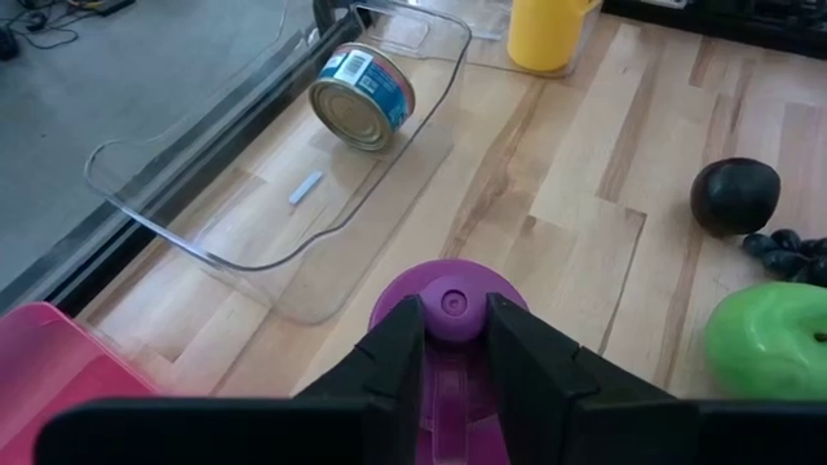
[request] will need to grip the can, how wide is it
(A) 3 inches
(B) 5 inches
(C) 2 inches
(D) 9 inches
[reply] (A) 3 inches
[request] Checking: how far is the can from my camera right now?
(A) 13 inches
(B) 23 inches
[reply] (A) 13 inches
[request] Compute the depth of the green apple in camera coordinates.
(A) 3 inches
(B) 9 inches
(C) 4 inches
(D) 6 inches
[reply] (B) 9 inches
